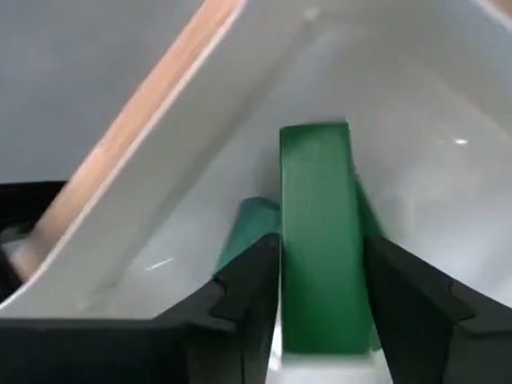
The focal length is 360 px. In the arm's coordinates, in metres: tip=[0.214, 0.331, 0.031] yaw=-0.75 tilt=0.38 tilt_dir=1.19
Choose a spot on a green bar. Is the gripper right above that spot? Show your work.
Green bar: pixel (320, 230)
Where the gripper would land: (327, 251)
Gap right in the picture ≈ -0.001 m
Gap up in the picture ≈ 0.007 m
Picture right, in the arm's axes = (cos(yaw), sin(yaw)) = (cos(-0.75), sin(-0.75)) = (0.732, -0.682)
Picture up, in the arm's axes = (-sin(yaw), cos(yaw)) = (0.682, 0.732)
Move = gap right × picture right + gap up × picture up = -0.001 × (0.732, -0.682) + 0.007 × (0.682, 0.732) = (0.004, 0.006) m
New position = tip + move = (0.214, 0.331) + (0.004, 0.006) = (0.218, 0.337) m
Distance to move = √(0.004² + 0.006²) = 0.007 m
Lined up (within 0.02 m)? 0.007 < 0.02, so yes
